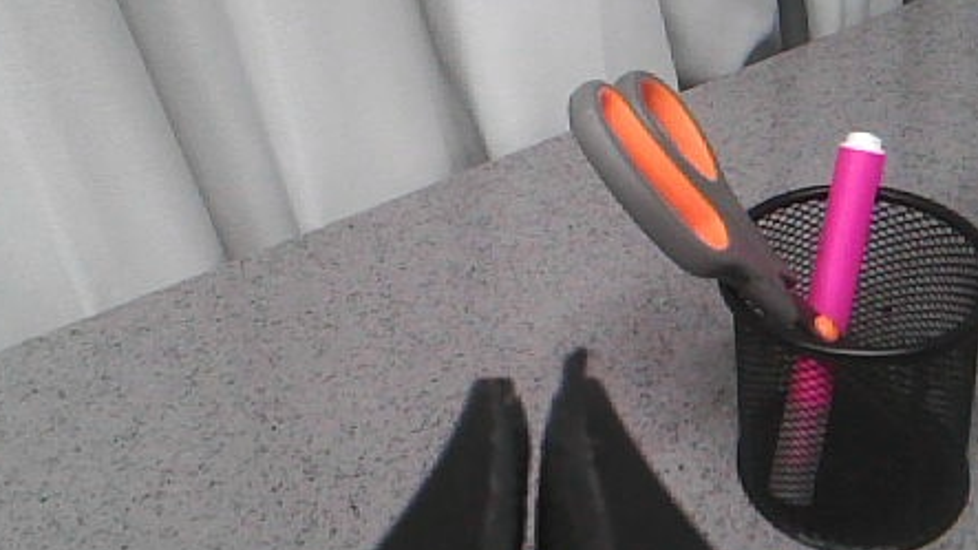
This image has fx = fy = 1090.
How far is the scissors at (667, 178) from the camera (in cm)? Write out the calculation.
True size ≈ 8.2 cm
Edges: (604, 83), (750, 302)
Size in the image = √((750 - 604)² + (302 - 83)²) = 263 px
Distance = focal length · true size / size in the image = 1090 · 8.2 / 263 = 34.0 cm
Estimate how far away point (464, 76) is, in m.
0.599
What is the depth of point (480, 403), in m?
0.104
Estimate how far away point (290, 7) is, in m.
0.511
